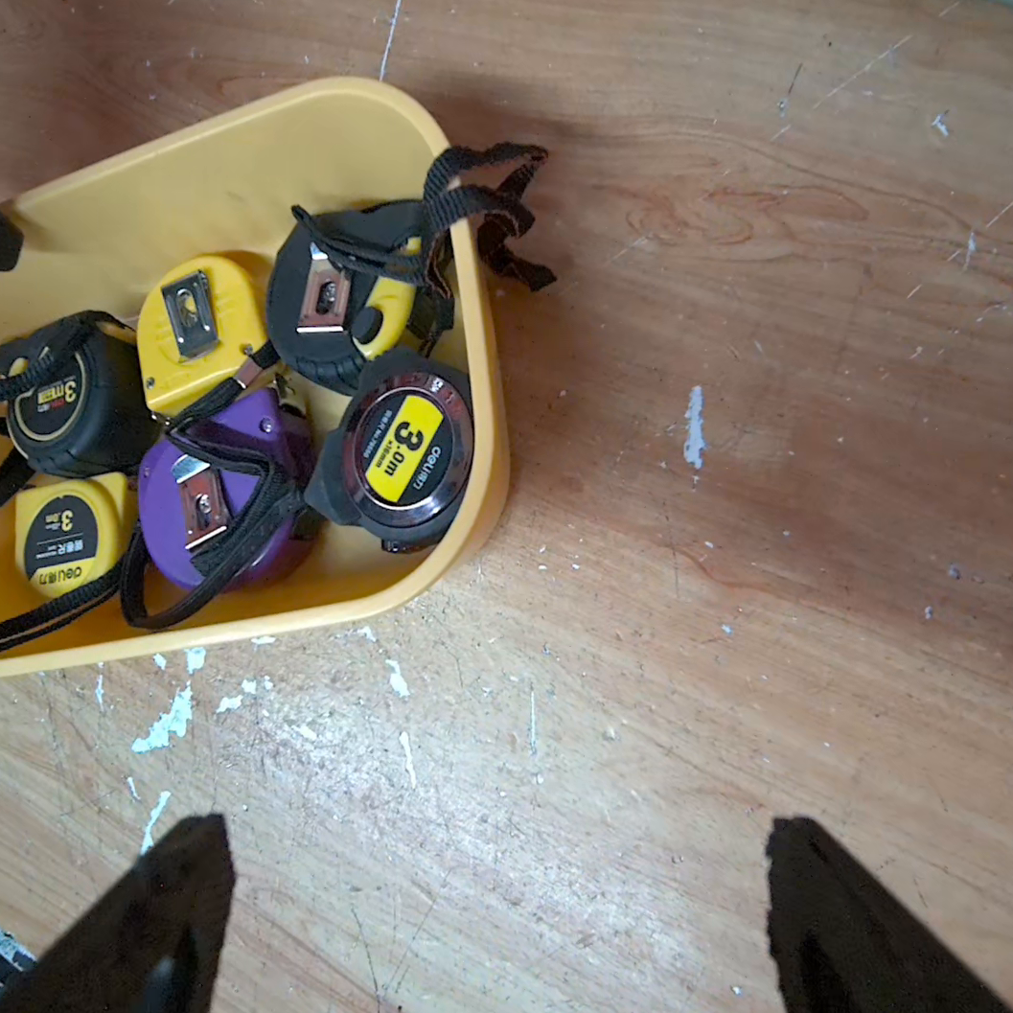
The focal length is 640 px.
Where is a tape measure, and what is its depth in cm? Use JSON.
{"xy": [397, 454], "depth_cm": 20.8}
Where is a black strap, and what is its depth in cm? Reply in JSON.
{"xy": [52, 614], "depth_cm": 24.4}
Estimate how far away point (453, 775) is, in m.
0.242
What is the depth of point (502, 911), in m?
0.232
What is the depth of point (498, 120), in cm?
26.6
